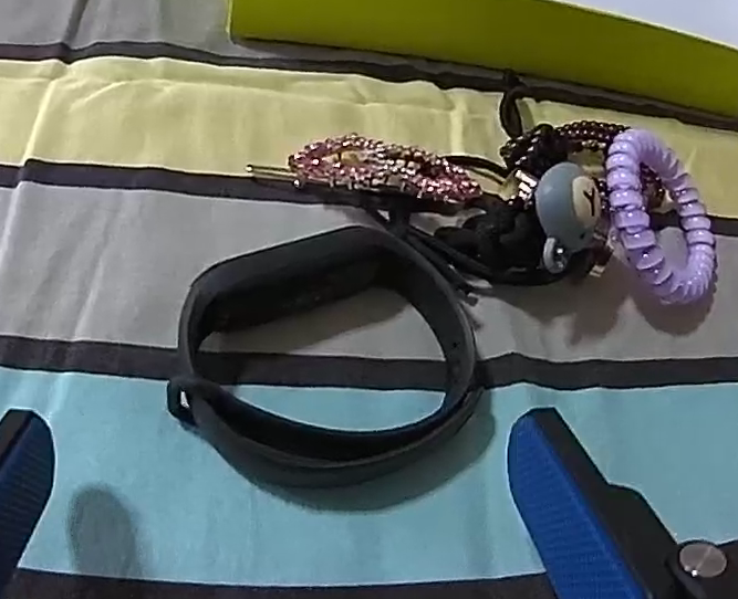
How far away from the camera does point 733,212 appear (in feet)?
0.687

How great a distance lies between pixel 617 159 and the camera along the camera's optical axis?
0.167 m

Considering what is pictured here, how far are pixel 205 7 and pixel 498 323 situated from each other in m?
0.142

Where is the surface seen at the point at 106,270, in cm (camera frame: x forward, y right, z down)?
(15.1, -6.1, -0.6)

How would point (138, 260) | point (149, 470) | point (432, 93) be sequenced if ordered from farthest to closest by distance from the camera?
point (432, 93) > point (138, 260) > point (149, 470)

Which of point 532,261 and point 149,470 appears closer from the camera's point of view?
point 149,470

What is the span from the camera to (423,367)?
156 mm

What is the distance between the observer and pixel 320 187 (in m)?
0.178

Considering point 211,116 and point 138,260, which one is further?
point 211,116

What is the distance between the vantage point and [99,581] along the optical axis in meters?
0.115

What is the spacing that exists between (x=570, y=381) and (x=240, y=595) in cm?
9.1

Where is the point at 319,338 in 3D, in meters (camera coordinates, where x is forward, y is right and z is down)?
(0.154, -0.011, 0.009)

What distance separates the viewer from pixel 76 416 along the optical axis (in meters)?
0.131

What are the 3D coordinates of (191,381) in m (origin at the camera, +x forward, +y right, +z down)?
(0.123, -0.032, 0.016)

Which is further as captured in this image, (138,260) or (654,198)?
(654,198)

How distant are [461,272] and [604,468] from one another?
0.060m

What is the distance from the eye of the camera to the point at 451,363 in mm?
155

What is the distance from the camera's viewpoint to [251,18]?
0.196 metres

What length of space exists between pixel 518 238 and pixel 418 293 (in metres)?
0.027

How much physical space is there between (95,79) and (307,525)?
139mm

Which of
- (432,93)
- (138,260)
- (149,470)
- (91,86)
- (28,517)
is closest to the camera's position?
(28,517)

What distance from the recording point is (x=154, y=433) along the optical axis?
134 millimetres

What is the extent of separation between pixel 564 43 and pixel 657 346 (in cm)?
10.2
